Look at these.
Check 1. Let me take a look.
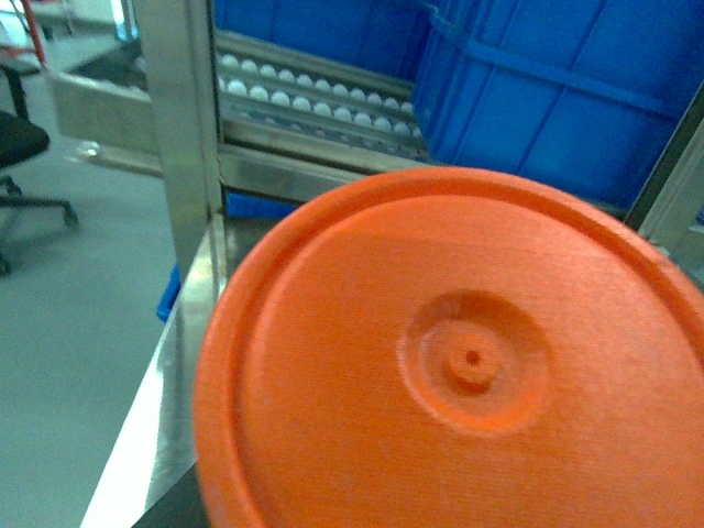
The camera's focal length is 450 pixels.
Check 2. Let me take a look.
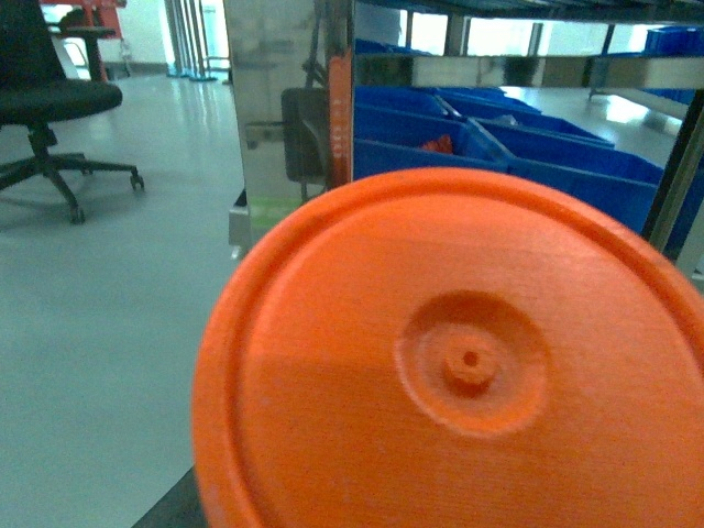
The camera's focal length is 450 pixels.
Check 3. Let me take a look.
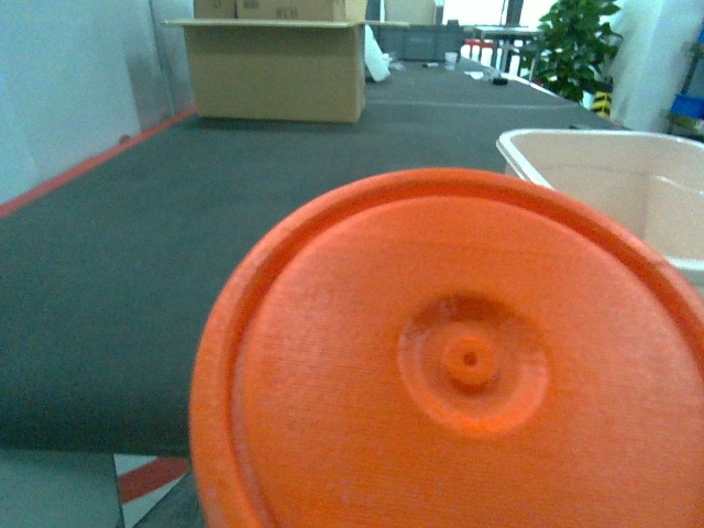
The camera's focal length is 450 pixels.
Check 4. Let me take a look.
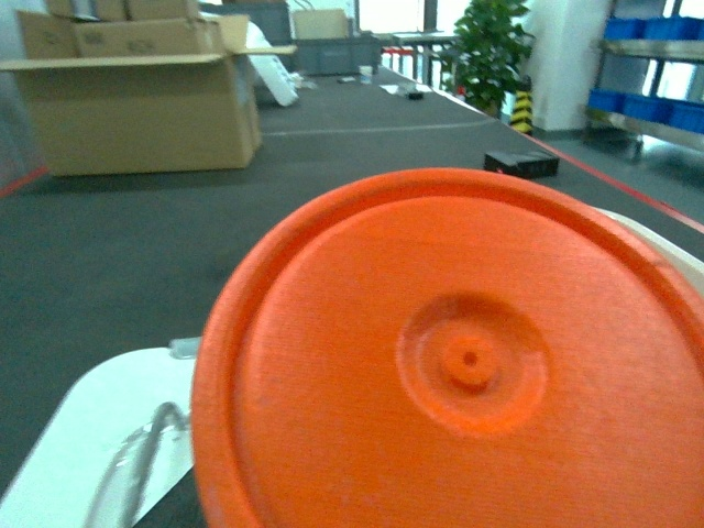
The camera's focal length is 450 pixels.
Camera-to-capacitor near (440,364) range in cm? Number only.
7.1
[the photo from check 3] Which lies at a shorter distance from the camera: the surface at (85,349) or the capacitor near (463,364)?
capacitor near (463,364)
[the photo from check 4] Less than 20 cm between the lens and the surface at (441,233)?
Yes
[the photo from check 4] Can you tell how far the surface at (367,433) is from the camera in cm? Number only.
6.5
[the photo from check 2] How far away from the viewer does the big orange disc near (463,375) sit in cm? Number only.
7.1
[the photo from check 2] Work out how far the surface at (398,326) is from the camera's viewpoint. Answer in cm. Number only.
7.4
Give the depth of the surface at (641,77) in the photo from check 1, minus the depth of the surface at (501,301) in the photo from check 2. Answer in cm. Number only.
50.3
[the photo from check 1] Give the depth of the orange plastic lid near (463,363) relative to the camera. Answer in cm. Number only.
7.5
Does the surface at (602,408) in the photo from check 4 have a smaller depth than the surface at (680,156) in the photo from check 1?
Yes
